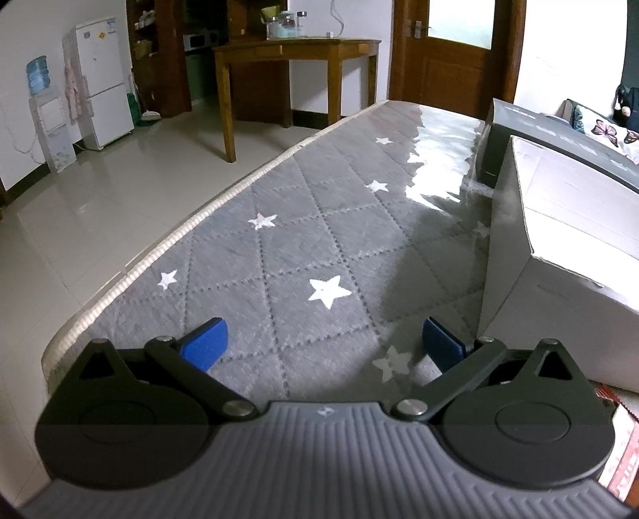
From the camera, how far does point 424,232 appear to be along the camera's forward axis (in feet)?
0.726

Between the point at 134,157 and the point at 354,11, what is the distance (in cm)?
205.5

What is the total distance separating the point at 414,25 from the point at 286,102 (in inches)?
47.38

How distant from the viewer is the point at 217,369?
0.136 m

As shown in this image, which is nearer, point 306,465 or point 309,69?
point 306,465

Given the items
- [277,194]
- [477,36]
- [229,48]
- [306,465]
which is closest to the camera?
[306,465]

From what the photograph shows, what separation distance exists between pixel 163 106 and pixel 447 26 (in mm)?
3084

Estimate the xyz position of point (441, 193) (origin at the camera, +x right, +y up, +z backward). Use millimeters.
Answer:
(110, 54, -267)

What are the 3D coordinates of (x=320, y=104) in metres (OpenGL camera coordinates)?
(-0.050, 1.144, -2.162)

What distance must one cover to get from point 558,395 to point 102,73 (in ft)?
11.295

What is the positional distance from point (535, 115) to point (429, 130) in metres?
0.174

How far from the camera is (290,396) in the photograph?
0.417 feet

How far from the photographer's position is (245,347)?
0.480ft

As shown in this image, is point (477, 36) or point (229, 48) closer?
point (229, 48)

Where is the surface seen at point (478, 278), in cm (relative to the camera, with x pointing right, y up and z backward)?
(10.4, -2.0, -18.4)

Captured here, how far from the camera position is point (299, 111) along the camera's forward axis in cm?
226.6

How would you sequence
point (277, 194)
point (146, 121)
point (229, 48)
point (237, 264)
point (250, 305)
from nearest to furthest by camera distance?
1. point (250, 305)
2. point (237, 264)
3. point (277, 194)
4. point (229, 48)
5. point (146, 121)

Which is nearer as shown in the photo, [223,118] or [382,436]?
[382,436]

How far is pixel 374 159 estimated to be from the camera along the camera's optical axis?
31.8 cm

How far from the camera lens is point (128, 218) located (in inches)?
53.33

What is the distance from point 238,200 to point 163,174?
6.036 feet

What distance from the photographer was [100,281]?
100.1 cm

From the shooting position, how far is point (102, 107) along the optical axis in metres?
2.089
